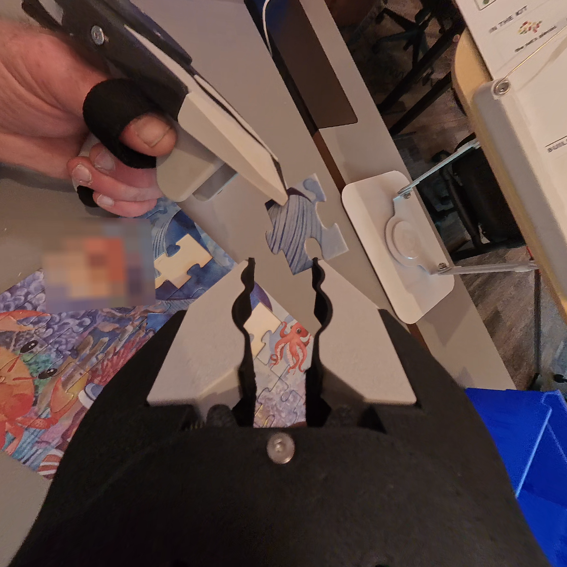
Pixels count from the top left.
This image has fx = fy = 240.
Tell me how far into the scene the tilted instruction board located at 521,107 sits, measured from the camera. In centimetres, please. 19.7 cm.
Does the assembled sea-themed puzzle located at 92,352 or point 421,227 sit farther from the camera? Point 421,227.
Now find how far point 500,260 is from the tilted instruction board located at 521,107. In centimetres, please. 249.9 cm.
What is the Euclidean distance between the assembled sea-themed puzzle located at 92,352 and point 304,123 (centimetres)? 37.1 cm.
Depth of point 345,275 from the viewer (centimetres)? 32.0 cm.
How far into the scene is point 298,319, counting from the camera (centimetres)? 27.7 cm.
